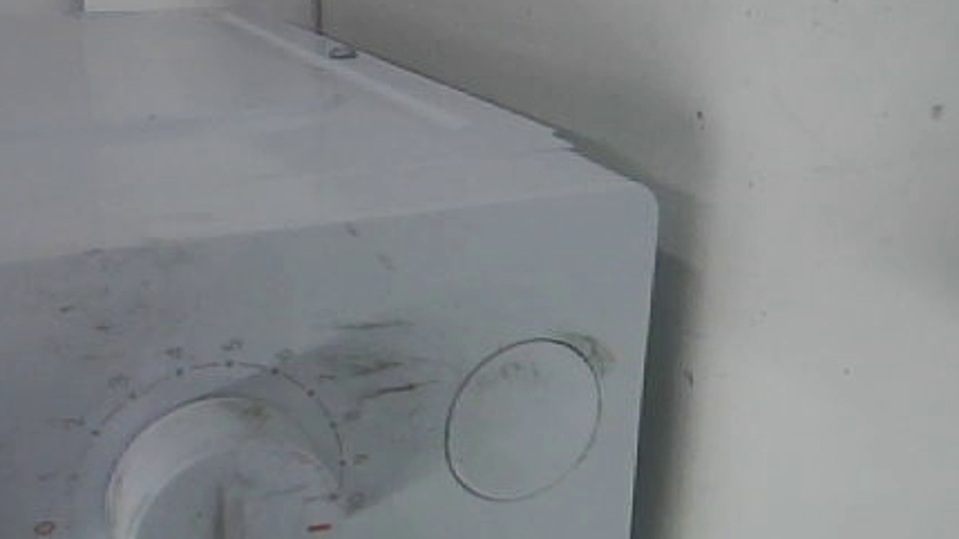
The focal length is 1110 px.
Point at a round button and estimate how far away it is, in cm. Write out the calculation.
Pixel: (521, 417)
Opposite edges: (461, 483), (584, 360)
Size in the image = sqrt((584 - 461)^2 + (483 - 360)^2) = 174 px
True size ≈ 3.6 cm
Depth = focal length * true size / size in the image = 1110 * 3.6 / 174 = 23.0 cm
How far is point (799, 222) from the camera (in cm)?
21.3
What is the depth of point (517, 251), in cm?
21.5
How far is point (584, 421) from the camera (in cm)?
23.5
